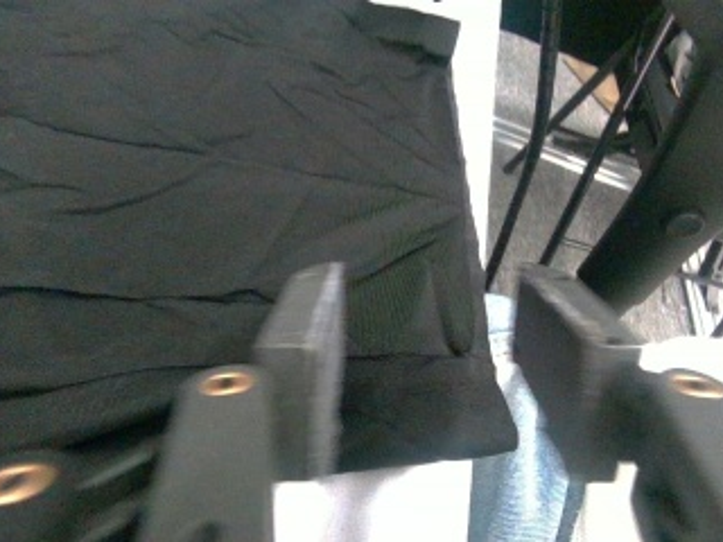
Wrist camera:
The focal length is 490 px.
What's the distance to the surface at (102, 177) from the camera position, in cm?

approximately 13.7 cm

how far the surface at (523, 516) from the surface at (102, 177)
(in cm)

approximately 18.3 cm

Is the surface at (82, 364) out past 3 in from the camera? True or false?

true

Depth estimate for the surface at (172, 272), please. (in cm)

approximately 12.8 cm

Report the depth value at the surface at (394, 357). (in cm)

approximately 12.9 cm

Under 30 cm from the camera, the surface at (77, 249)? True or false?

true

